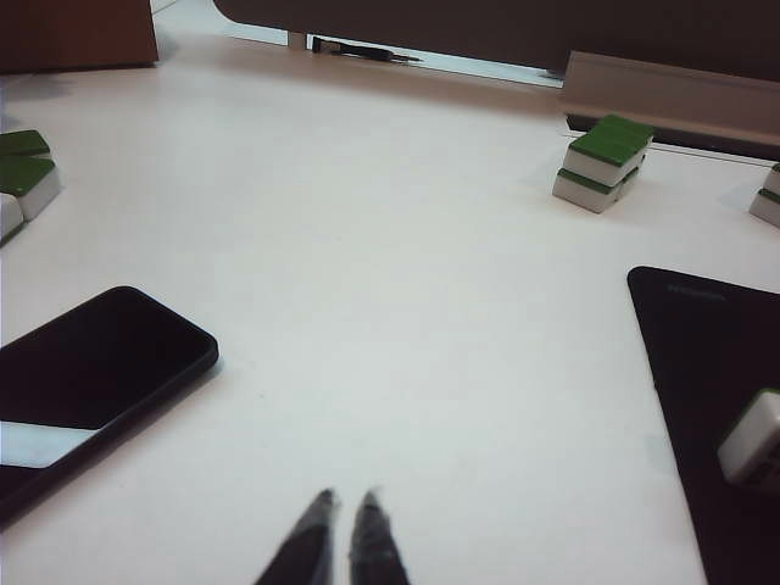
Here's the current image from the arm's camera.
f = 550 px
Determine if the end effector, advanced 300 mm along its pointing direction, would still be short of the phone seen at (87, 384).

no

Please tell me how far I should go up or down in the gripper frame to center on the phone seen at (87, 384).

Move the gripper 7 cm down.

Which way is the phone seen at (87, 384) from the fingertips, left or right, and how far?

Maybe 13 cm left.

